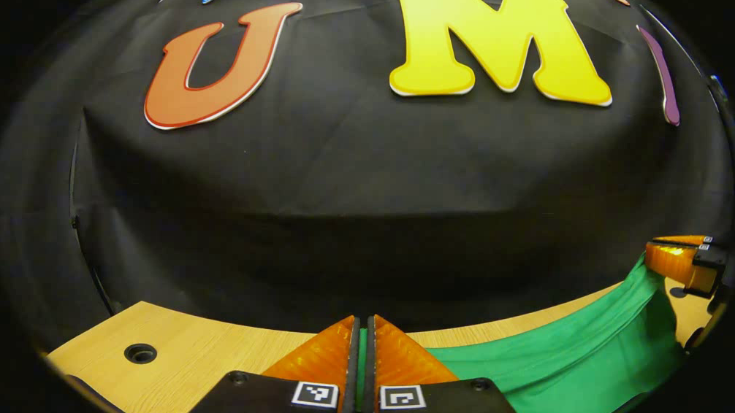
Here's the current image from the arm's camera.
Question: Depth estimate for the spot at (469, 47), please.
Answer: The depth is 0.224 metres.

Question: How far off is the spot at (233, 255) from whoever took this picture?
Answer: That's 0.304 metres.

Question: If you measured straight from the spot at (253, 164) to the spot at (337, 285) with a ruler, what would you get?
Answer: My estimate is 0.217 metres.

Question: I need the actual distance from the spot at (449, 82) to the spot at (233, 255), not the on-screen one.
Answer: The distance is about 0.404 metres.

Question: Report the depth value at the spot at (180, 275).
Answer: Looks like 0.310 metres.

Question: The spot at (469, 47) to the spot at (193, 168), how far?
Answer: Estimated: 0.433 metres.

